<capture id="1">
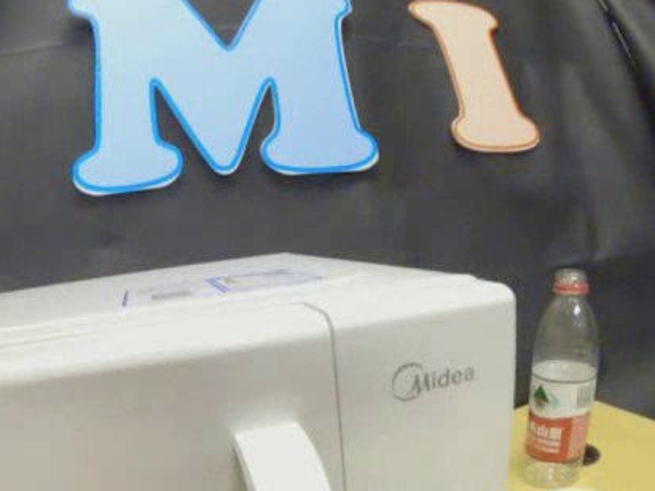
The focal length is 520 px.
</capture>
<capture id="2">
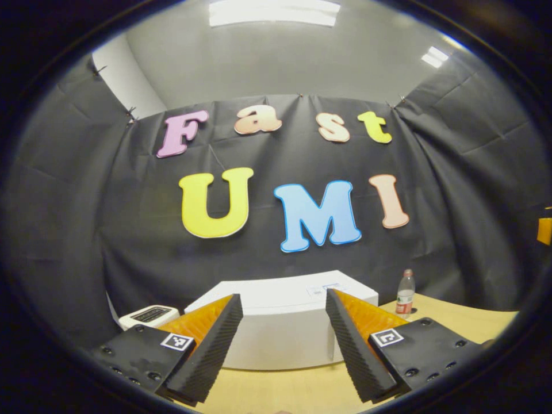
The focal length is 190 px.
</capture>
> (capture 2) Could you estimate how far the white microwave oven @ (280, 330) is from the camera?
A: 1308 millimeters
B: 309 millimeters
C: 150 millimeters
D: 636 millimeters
B
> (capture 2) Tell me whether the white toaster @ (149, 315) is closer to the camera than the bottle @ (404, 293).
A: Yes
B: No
A
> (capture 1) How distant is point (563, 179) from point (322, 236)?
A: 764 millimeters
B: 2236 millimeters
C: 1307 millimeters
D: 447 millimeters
D
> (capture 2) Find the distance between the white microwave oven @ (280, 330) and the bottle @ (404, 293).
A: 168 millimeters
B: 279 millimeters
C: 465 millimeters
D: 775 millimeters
C
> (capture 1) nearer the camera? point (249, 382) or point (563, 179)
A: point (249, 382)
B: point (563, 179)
A
